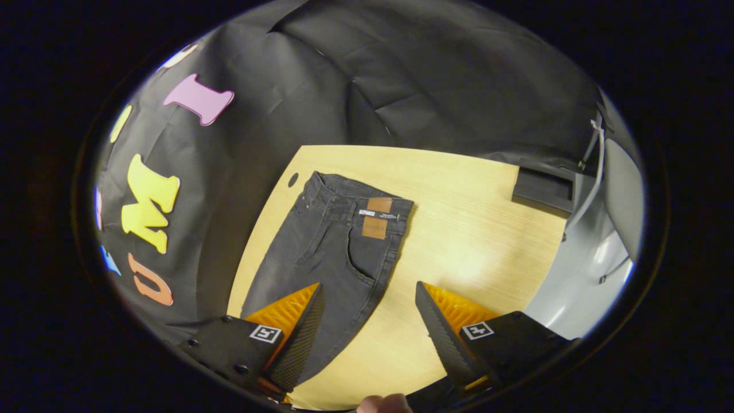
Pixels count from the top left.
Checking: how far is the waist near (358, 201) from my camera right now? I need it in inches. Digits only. 11.3
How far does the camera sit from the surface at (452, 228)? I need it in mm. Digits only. 204
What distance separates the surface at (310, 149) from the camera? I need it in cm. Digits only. 58.0
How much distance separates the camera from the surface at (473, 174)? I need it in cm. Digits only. 21.2
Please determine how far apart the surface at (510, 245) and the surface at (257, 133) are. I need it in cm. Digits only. 77.8
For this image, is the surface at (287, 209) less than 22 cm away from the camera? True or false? false
